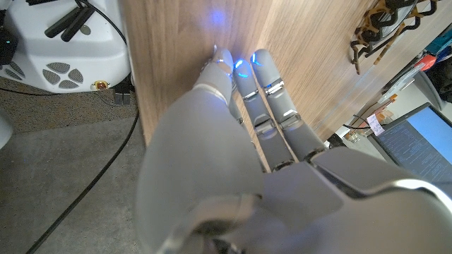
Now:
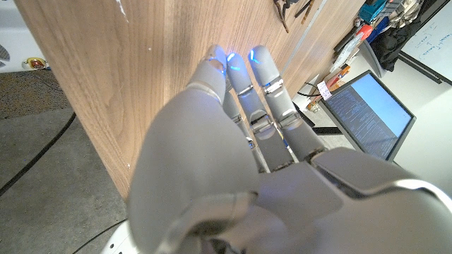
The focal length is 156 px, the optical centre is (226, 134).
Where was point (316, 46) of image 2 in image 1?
[375, 81]
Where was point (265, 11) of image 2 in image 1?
[338, 55]
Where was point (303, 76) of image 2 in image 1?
[353, 110]
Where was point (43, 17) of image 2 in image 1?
[152, 79]
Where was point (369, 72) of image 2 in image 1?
[428, 105]
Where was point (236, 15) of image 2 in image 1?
[311, 60]
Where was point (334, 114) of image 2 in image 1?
[388, 153]
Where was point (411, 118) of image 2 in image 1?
out of view
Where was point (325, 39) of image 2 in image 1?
[386, 74]
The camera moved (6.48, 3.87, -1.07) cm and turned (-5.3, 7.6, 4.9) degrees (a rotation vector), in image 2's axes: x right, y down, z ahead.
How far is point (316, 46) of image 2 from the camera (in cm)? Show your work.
Match in image 1: (375, 81)
Lens distortion: small, but non-square pixels can throw off triangulation
Depth ~ 48.8 cm
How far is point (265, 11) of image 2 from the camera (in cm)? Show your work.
Match in image 1: (338, 55)
Lens distortion: small, but non-square pixels can throw off triangulation
Depth ~ 26.0 cm
